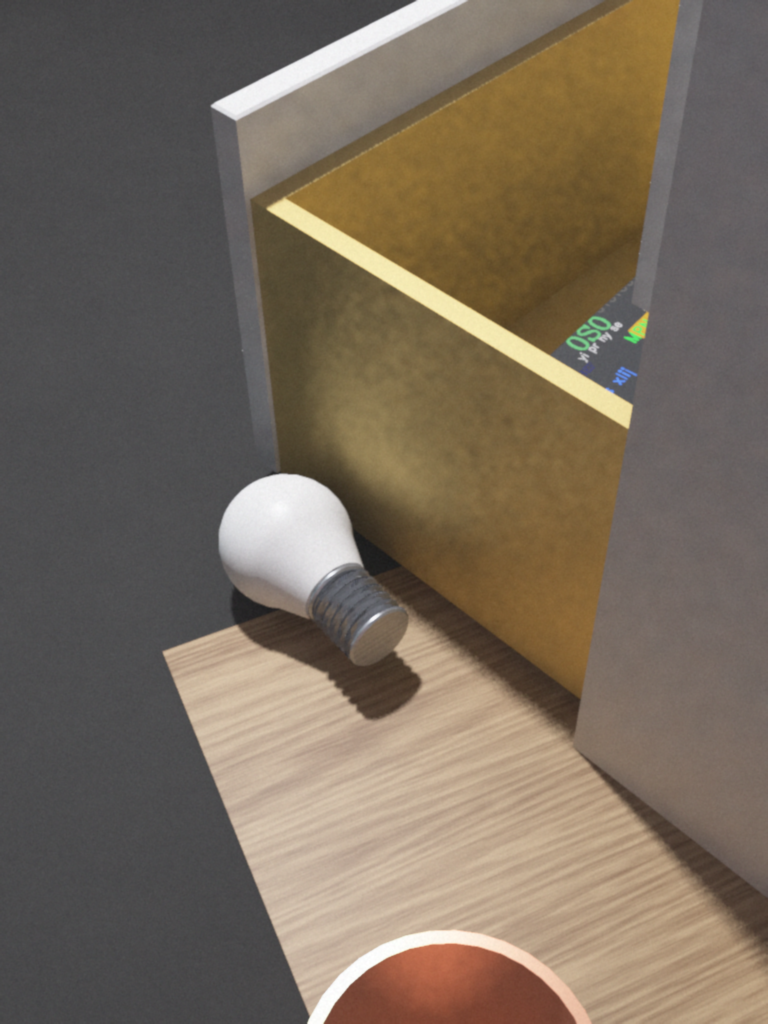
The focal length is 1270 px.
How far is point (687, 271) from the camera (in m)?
0.28
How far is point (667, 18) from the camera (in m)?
0.52
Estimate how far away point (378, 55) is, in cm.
42.0
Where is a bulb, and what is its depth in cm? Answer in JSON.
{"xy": [308, 564], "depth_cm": 43.6}
